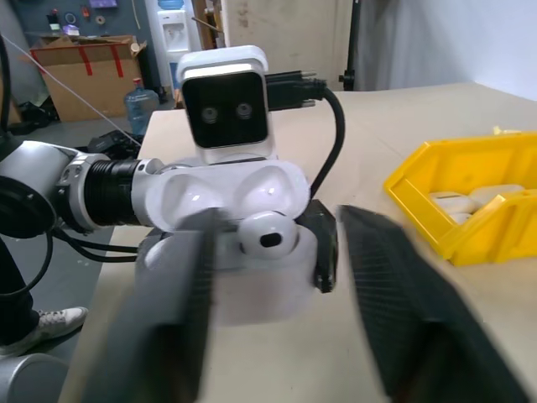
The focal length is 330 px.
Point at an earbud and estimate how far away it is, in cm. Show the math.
Pixel: (267, 232)
Edges: (238, 235), (297, 235)
Size in the image = 297 - 238 = 59 px
Physical size ≈ 1.9 cm
Depth = focal length × physical size / size in the image = 330 × 1.9 / 59 = 10.6 cm
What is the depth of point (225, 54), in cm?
16.9
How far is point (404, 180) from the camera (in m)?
0.352
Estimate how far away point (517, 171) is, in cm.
38.3
